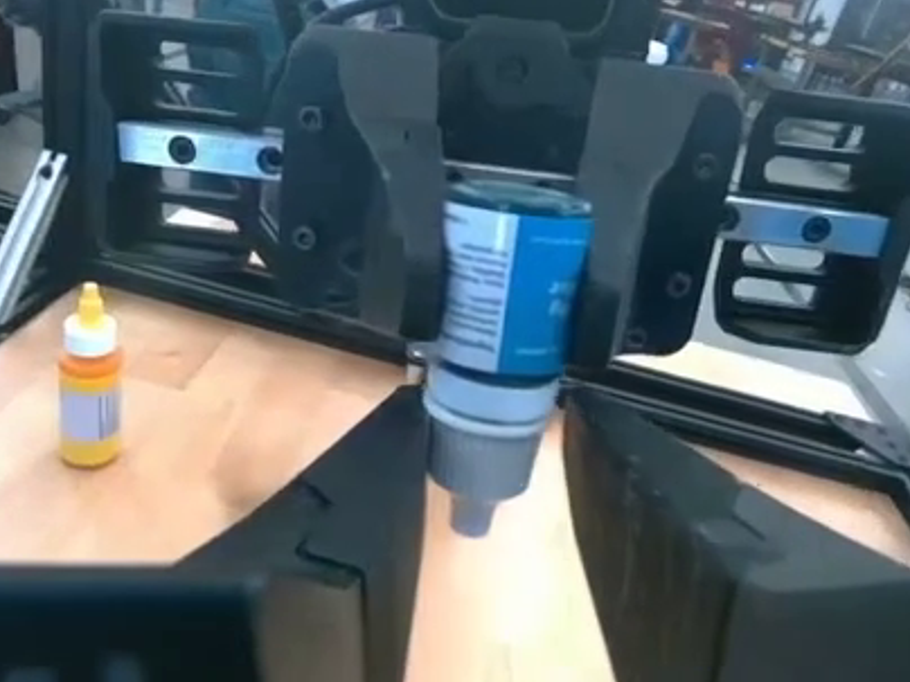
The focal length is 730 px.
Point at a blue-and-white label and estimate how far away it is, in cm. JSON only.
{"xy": [514, 250], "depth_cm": 10.1}
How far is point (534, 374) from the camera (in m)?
0.104
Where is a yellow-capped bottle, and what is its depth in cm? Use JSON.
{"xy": [88, 363], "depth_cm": 41.1}
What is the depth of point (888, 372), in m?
2.862
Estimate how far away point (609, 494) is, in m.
0.088
